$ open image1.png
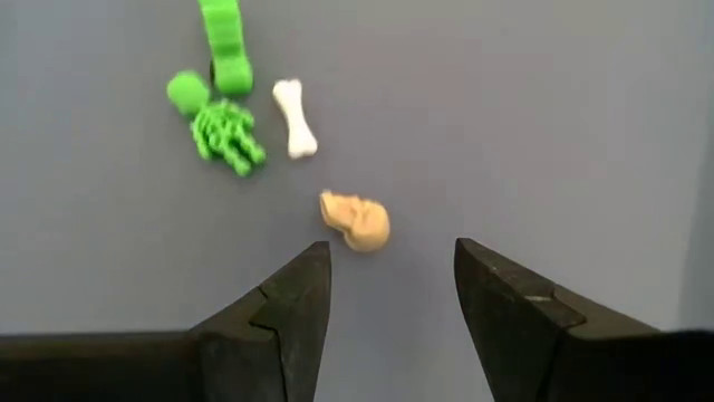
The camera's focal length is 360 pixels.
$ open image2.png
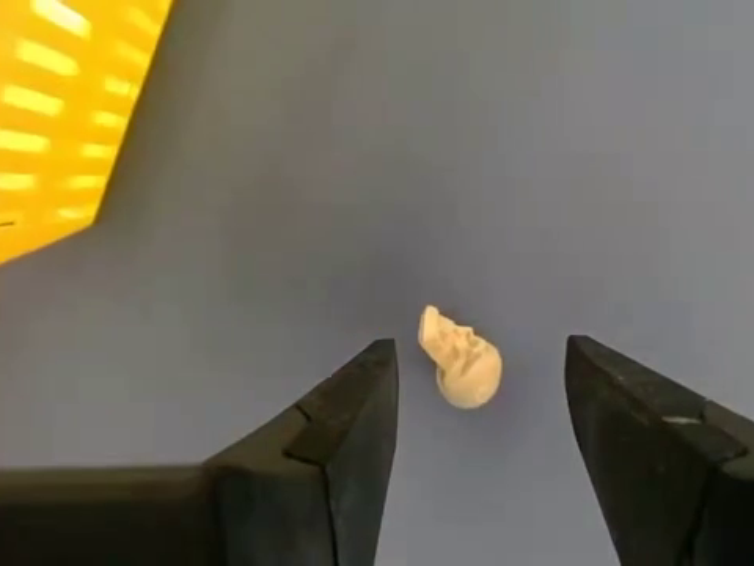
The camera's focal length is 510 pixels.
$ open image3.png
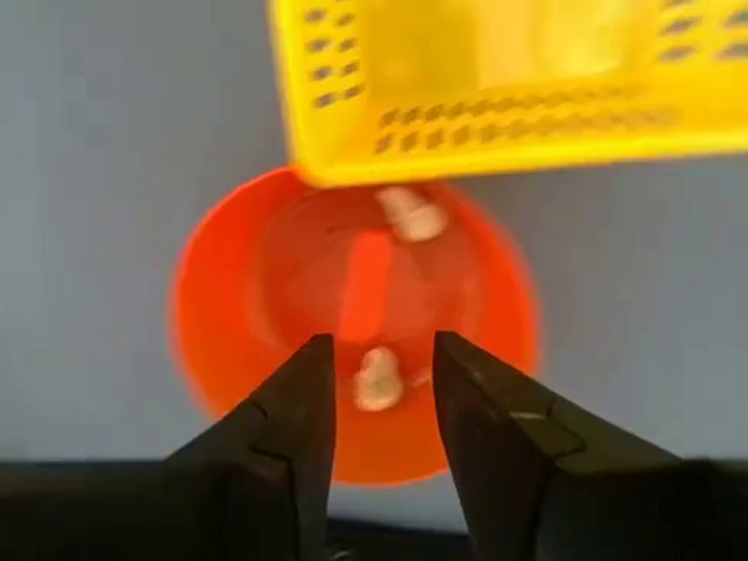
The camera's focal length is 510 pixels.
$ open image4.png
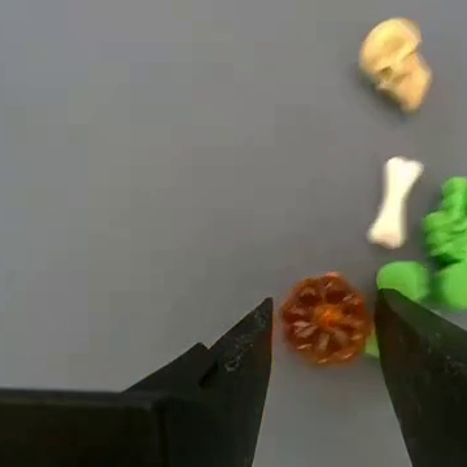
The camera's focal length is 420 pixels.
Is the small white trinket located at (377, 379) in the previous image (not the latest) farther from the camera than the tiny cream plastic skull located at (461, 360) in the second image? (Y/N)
Y
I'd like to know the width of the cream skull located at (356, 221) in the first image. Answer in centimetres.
2.2 centimeters
